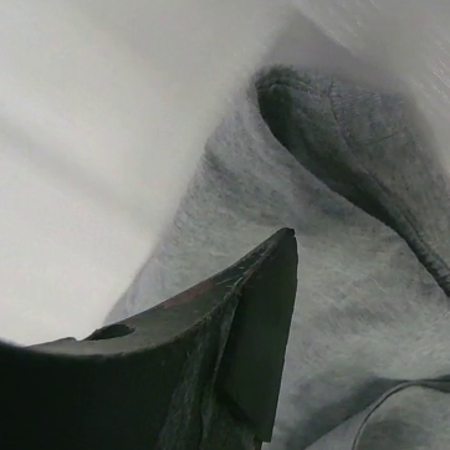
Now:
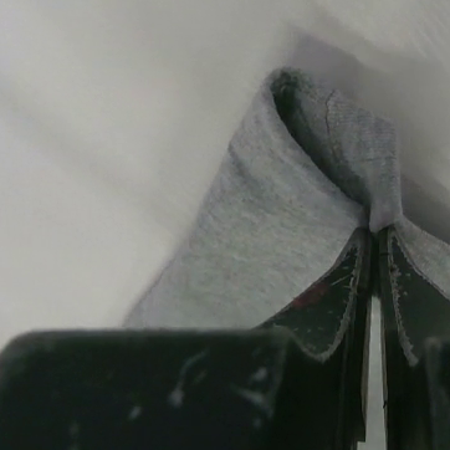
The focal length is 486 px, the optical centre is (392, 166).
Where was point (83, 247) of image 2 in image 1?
[3, 199]
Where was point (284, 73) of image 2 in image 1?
moved
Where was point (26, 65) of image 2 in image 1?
out of view
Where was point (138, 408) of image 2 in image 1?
on the gripper
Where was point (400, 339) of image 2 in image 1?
on the gripper
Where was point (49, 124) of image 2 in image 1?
out of view
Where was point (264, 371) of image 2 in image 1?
on the gripper
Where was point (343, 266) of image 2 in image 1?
on the gripper
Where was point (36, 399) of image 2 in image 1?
on the gripper
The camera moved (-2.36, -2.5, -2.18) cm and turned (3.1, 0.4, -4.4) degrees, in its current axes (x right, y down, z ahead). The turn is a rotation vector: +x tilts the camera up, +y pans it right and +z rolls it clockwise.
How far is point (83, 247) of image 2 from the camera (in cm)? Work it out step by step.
Match in image 1: (3, 199)
Lens distortion: too large to triangulate
Estimated depth ≈ 22.0 cm
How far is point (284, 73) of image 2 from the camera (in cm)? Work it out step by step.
Match in image 1: it moved, so can't triangulate
Estimated depth ≈ 15.4 cm
